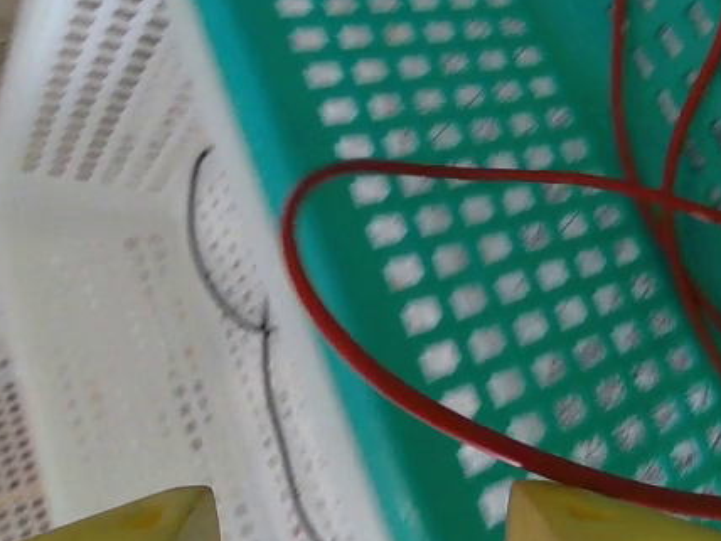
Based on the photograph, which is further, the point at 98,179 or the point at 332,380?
the point at 98,179

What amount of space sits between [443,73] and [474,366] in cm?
8.1

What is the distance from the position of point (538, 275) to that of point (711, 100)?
0.222 ft

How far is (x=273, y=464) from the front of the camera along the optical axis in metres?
0.36

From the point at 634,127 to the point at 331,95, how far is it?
3.57 inches

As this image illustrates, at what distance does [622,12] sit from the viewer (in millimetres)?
185

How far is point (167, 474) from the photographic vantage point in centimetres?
35.7

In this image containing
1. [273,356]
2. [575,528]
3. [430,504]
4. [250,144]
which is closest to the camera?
[575,528]

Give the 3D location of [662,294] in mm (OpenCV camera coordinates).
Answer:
(82, 6, 179)

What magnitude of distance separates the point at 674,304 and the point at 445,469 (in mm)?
88

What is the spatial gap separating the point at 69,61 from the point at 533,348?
0.24 metres

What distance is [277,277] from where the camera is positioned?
0.15 metres

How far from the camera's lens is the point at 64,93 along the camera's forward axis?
30.5 centimetres

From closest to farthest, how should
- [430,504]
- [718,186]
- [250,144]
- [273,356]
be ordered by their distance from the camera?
[430,504]
[250,144]
[718,186]
[273,356]

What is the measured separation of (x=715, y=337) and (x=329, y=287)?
0.11 m

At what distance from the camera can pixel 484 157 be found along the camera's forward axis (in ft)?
0.56

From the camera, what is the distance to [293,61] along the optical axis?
0.514 feet

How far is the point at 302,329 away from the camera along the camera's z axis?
0.472 feet

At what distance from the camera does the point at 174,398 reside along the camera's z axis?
1.227ft

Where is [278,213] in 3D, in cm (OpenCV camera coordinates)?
(-1.8, -1.3, 14.6)

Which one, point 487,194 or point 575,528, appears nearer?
point 575,528

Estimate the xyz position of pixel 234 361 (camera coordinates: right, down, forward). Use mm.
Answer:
(-72, 52, 378)
